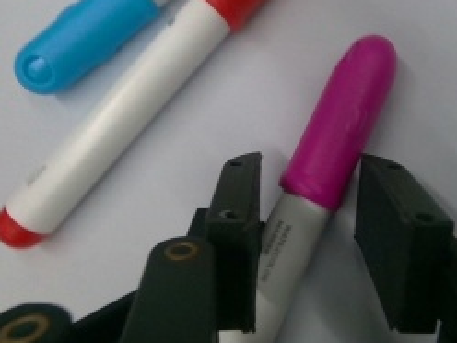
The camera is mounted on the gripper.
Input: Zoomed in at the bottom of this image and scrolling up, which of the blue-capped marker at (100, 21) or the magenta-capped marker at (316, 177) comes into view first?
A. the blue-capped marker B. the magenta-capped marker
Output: B
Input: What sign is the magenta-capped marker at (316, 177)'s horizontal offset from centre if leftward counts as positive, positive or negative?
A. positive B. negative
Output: B
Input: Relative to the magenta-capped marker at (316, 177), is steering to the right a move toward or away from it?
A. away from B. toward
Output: B
